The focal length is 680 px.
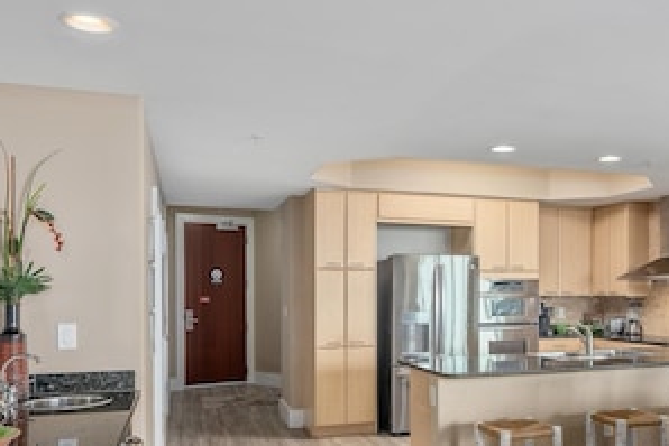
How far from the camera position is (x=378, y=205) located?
246 inches

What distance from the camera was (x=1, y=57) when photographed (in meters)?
2.97

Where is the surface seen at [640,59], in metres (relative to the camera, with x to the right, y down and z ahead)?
(1.22, -0.66, 2.57)

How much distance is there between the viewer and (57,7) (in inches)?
96.2

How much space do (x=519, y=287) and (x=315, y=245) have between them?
2.02 meters

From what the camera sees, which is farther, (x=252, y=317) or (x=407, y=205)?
(x=252, y=317)

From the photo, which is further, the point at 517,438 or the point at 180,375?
the point at 180,375

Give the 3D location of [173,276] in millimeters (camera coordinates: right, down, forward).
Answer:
(-1908, 699, 8971)

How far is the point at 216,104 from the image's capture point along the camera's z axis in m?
3.57

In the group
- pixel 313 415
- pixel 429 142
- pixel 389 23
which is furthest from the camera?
pixel 313 415

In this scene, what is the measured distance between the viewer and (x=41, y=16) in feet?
8.30

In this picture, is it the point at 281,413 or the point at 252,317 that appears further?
the point at 252,317

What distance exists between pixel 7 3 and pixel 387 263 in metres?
4.29

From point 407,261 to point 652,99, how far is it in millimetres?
3209

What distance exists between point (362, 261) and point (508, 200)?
5.12 feet

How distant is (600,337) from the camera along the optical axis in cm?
682

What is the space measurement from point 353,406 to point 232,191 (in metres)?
2.28

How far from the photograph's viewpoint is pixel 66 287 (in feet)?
10.9

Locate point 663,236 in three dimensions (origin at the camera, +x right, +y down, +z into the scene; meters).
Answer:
(3.20, 0.12, 6.15)

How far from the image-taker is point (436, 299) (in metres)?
6.04

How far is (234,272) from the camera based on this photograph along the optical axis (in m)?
9.18

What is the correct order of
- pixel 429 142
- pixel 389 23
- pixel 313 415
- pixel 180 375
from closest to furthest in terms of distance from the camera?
pixel 389 23
pixel 429 142
pixel 313 415
pixel 180 375

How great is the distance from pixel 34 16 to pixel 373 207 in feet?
13.0
